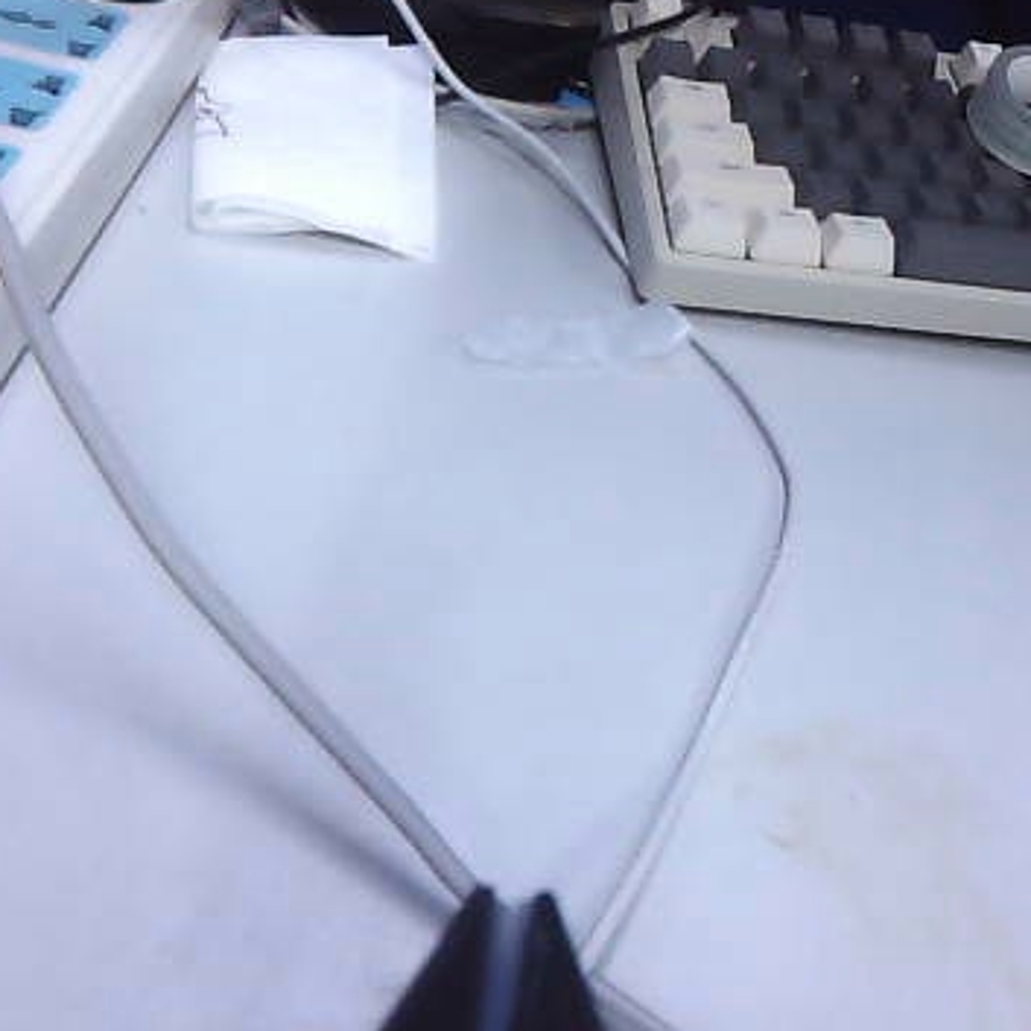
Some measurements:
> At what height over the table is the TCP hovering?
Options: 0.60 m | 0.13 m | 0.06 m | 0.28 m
0.13 m
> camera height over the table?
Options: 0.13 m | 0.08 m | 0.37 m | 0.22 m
0.22 m
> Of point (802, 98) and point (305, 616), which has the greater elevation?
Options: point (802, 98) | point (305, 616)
point (802, 98)
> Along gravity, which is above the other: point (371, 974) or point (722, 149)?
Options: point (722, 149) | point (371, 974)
point (722, 149)
